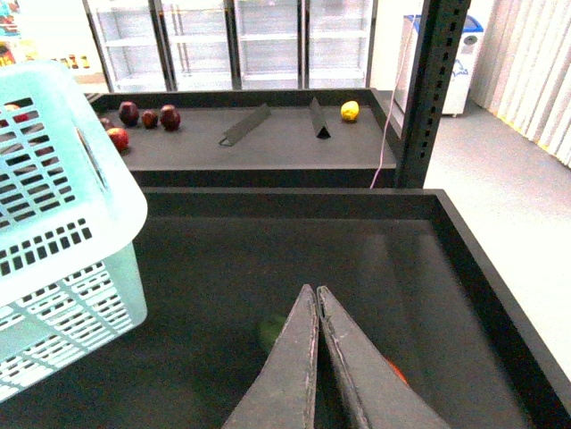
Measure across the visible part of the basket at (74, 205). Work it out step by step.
Real span ≈ 25.9 cm
Opposite edges: (73, 80), (73, 361)
Span in the image = 361 - 80 = 281 px
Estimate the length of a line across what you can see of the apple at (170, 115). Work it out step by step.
Real span ≈ 9.2 cm
Opposite edges: (170, 105), (170, 130)
Span in the image = 130 - 105 = 25 px
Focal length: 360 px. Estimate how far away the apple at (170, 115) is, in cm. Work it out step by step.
Distance from the camera = focal length * real span / span in the image = 360 * 9.2 / 25 = 132.5 cm
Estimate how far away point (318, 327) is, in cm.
8.3
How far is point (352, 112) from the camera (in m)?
1.320
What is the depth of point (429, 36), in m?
0.648
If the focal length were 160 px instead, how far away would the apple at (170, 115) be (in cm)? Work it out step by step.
Distance from the camera = focal length * real span / span in the image = 160 * 9.2 / 25 = 58.9 cm
